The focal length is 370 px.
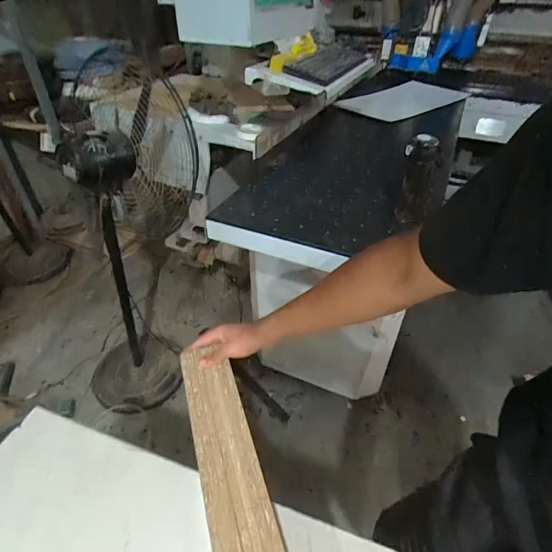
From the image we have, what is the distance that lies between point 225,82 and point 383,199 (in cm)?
98.7

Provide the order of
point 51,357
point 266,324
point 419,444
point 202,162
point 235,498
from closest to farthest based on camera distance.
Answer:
1. point 235,498
2. point 266,324
3. point 202,162
4. point 419,444
5. point 51,357

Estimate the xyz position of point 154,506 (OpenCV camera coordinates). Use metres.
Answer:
(-0.185, 0.352, 0.562)

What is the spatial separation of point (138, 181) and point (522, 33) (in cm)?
228.0

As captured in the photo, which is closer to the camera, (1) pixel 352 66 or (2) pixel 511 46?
(1) pixel 352 66

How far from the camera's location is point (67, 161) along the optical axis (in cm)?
104.4

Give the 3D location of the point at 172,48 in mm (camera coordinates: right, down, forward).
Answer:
(-656, -1445, 2335)

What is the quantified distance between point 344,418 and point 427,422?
33.6 centimetres

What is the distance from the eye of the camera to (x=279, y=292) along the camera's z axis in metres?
1.315

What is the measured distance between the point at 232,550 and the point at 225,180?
1200 millimetres

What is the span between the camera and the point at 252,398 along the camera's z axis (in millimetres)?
1567

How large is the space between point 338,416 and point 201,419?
110.2cm

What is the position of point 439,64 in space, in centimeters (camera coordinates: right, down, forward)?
(86.3, -111.4, 194.0)

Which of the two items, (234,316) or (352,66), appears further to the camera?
(234,316)

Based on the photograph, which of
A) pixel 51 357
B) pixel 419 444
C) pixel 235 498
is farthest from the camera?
pixel 51 357

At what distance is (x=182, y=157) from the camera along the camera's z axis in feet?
4.301

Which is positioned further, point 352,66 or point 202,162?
point 202,162

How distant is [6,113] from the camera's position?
1.906 meters

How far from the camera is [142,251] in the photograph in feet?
6.322

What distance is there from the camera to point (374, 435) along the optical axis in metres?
1.486

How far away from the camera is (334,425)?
5.029 feet

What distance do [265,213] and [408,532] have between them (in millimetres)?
803

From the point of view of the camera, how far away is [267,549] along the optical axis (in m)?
0.461
